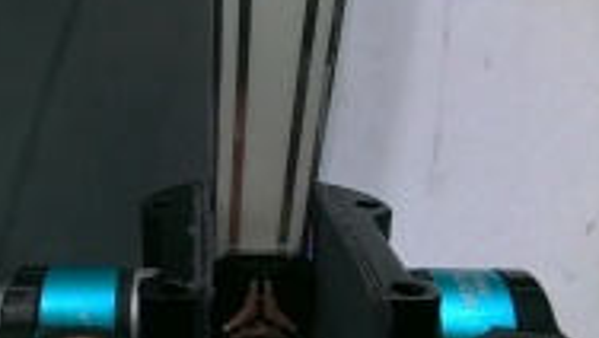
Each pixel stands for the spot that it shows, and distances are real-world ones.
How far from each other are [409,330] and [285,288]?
0.076 feet

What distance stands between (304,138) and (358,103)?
0.511 feet

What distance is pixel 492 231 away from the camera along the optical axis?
22.1 centimetres

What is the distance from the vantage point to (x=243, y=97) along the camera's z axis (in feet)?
0.265

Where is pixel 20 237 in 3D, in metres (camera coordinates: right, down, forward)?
(-0.091, 0.022, 0.214)

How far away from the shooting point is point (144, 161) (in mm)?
227

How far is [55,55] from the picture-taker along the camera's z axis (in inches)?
9.64

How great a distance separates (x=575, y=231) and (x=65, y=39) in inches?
7.19

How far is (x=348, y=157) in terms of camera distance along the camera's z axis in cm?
23.0

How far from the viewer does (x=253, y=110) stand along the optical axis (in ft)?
0.267

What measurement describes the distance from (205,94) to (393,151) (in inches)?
2.60

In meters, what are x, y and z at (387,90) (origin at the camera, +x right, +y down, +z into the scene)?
(0.028, -0.026, 0.240)

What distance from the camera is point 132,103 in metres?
0.237

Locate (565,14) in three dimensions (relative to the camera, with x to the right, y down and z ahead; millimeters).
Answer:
(88, -52, 254)

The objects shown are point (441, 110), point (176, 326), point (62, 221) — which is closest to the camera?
point (176, 326)

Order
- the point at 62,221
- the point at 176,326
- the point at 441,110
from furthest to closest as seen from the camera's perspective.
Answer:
the point at 441,110
the point at 62,221
the point at 176,326

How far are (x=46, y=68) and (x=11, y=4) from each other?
3.4cm

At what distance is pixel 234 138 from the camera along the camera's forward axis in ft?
0.271

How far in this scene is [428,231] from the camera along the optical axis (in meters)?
0.220

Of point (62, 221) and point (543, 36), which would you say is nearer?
point (62, 221)

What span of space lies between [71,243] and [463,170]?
12.7 cm

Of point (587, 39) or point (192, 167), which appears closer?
point (192, 167)

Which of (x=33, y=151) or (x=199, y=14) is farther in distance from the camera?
(x=199, y=14)
